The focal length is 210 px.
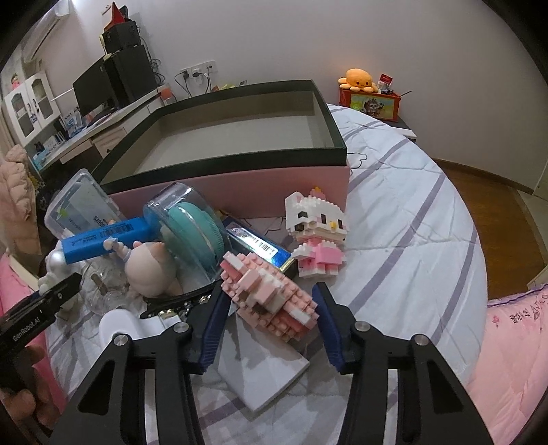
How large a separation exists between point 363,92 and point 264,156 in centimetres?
106.6

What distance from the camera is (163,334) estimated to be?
0.222ft

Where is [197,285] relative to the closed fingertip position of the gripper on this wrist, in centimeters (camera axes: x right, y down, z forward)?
(-5.2, -0.1, 1.2)

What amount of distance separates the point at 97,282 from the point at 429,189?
32.6cm

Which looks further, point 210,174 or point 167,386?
point 210,174

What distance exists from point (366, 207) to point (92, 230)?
0.723ft

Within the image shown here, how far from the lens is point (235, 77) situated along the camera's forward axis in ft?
3.295

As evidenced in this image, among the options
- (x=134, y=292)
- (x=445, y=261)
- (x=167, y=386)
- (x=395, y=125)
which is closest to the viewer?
(x=167, y=386)

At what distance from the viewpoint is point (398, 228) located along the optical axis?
0.143 m

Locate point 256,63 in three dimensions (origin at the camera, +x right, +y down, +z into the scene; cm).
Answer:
(-7.8, -99.5, 92.9)

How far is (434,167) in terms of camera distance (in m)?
0.185

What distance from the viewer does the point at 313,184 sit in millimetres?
143

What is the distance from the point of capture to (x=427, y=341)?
0.058 metres

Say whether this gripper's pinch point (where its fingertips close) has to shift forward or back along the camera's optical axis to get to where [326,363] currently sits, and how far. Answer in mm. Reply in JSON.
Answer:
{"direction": "back", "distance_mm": 32}

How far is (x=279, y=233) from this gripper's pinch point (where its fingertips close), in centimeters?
4.8

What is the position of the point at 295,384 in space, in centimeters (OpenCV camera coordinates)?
(1.4, 8.1, 9.3)

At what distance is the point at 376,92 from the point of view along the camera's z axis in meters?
0.817

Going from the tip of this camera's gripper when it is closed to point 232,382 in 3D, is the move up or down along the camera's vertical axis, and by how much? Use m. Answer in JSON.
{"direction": "down", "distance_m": 0.038}

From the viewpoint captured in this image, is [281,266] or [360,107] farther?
[360,107]

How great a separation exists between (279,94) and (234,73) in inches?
41.75

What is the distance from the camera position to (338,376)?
0.092 metres

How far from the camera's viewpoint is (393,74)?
0.814 metres

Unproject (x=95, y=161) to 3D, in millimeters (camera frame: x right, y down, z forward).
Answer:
(-1914, -809, 1621)

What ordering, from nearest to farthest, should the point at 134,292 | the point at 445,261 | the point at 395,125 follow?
the point at 445,261
the point at 134,292
the point at 395,125

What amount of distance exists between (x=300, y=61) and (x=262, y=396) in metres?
1.347

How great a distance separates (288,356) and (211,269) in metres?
0.074

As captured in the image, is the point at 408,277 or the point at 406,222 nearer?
the point at 408,277
